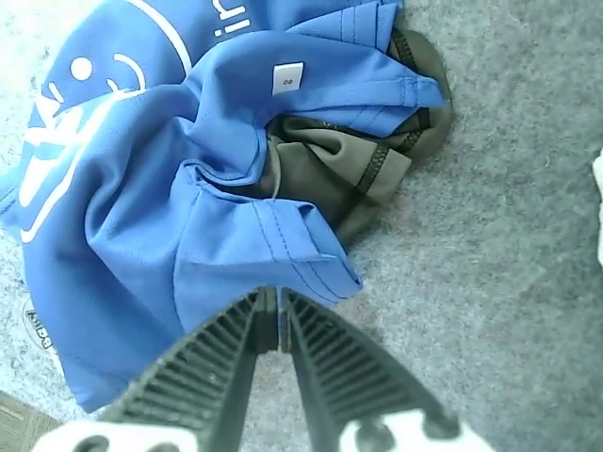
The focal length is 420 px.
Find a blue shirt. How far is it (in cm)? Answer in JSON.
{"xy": [141, 188], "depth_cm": 17.9}
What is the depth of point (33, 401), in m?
0.280
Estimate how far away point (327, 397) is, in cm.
8.8
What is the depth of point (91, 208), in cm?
17.1
